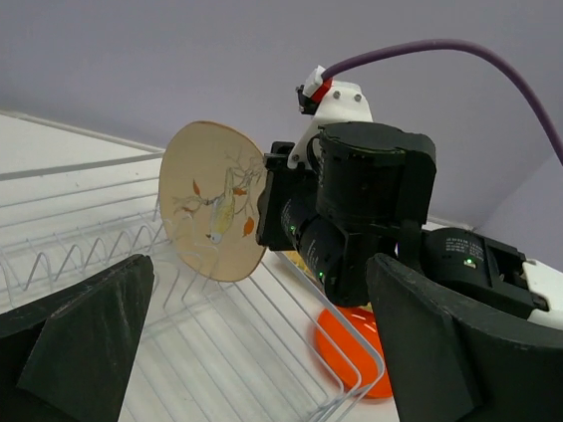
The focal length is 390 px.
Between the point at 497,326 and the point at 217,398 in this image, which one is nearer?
the point at 497,326

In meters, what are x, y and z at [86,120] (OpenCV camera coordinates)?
(-0.354, -0.163, 0.699)

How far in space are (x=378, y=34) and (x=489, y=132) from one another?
14.61 inches

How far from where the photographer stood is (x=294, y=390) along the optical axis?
18.72 inches

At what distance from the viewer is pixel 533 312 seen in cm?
22.3

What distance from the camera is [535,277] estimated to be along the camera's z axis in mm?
242

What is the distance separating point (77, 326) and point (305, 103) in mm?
256

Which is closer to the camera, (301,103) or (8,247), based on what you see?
(301,103)

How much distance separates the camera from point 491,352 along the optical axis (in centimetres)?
6.8

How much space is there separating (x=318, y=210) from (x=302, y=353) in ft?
1.074

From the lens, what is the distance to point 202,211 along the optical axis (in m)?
0.469

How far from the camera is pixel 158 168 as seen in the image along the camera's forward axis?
697mm

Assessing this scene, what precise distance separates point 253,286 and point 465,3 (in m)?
0.588

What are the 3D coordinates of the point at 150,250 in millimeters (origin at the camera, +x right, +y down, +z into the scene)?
(-186, 56, 549)

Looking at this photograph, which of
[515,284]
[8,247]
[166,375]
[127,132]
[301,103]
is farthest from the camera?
[127,132]

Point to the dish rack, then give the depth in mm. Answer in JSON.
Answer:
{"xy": [64, 169], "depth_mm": 451}

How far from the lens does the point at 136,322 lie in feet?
0.428

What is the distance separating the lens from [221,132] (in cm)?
42.9
